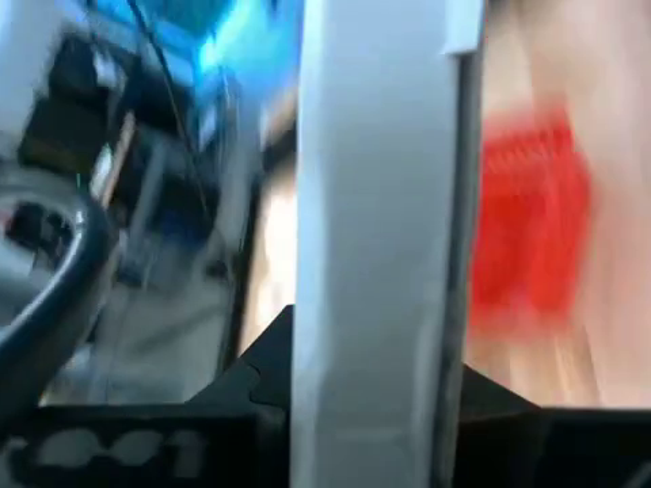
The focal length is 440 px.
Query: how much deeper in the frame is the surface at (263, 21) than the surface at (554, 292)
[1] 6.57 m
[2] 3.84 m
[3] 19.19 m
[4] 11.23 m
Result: 2
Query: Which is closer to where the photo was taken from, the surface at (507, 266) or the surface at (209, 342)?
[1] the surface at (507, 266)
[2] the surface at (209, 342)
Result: 1
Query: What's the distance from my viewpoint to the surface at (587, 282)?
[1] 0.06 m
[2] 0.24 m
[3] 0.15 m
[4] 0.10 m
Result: 2
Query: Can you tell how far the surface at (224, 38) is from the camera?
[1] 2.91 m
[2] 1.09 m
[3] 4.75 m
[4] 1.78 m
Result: 3
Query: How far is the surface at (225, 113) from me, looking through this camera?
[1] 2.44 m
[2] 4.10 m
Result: 2
